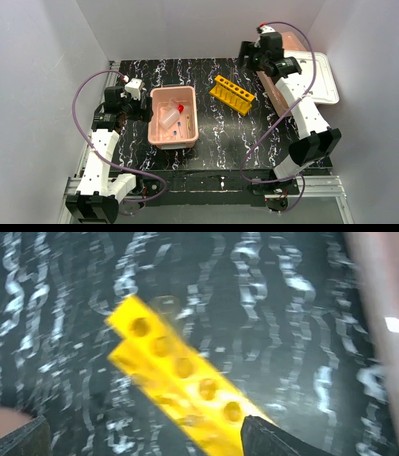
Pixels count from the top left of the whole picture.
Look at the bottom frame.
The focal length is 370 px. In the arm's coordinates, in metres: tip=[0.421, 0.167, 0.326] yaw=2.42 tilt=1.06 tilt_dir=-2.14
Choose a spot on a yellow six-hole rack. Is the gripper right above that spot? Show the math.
Yellow six-hole rack: at (181, 376)
Where the gripper would land: (208, 429)
Gap right in the image ≈ -0.019 m
Gap up in the image ≈ 0.052 m
Image right, in the arm's axes = (cos(yaw), sin(yaw)) = (cos(2.42), sin(2.42)) = (-0.751, 0.661)
Image up, in the arm's axes = (-sin(yaw), cos(yaw)) = (-0.661, -0.751)
Move = gap right · image right + gap up · image up = -0.019 · (-0.751, 0.661) + 0.052 · (-0.661, -0.751) = (-0.020, -0.052) m
Goal = tip + move = (0.421, 0.167) + (-0.020, -0.052) = (0.401, 0.115) m
Length of the move = √((-0.020)² + (-0.052)²) = 0.056 m
Lined up (within 0.02 m)? 0.056 ≥ 0.02, so no
